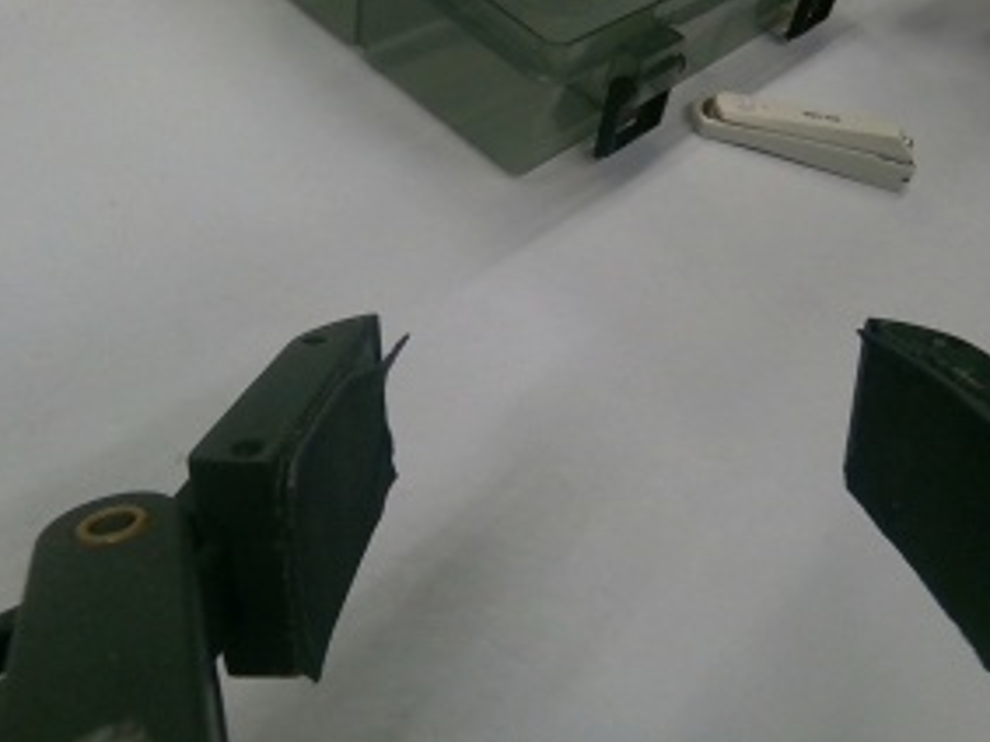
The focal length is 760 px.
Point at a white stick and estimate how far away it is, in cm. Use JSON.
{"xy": [806, 131], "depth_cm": 23.3}
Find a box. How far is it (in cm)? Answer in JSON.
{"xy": [554, 22], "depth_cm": 17.3}
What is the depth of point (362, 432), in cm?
9.3
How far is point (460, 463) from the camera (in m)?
0.155
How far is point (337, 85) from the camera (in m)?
0.209
